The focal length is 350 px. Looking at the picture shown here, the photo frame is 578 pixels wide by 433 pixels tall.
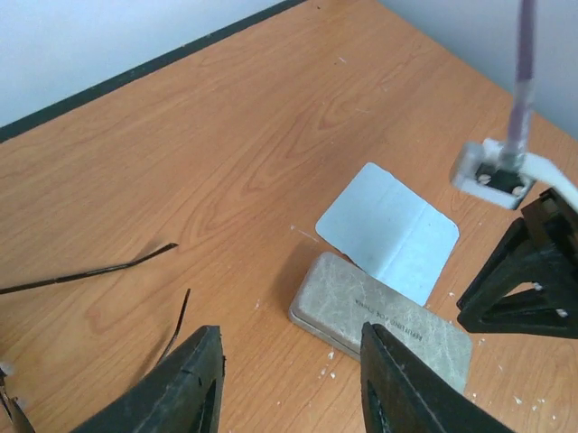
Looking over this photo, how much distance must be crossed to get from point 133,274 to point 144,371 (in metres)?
0.08

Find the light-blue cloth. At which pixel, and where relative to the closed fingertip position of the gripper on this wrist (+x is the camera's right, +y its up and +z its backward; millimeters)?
[388, 230], offset (115, 20, -304)

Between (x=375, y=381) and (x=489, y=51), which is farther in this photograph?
(x=489, y=51)

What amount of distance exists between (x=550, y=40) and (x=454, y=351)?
0.55m

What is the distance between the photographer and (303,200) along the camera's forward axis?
391mm

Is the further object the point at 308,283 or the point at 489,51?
the point at 489,51

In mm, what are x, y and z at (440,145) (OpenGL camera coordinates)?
(216, 101, -494)

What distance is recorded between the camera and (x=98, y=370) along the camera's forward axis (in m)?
0.27

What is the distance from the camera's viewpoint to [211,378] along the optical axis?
87 millimetres

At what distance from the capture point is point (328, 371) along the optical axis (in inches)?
12.15

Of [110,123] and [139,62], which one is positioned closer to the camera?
[110,123]

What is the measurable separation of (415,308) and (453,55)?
513 mm

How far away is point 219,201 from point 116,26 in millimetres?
226

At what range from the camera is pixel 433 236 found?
410mm

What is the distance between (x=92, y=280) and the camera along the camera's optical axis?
11.69 inches

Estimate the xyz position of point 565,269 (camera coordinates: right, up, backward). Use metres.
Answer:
(0.154, -0.028, -0.192)

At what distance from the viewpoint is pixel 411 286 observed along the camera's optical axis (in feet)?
1.22

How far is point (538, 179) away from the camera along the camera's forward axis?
7.52 inches
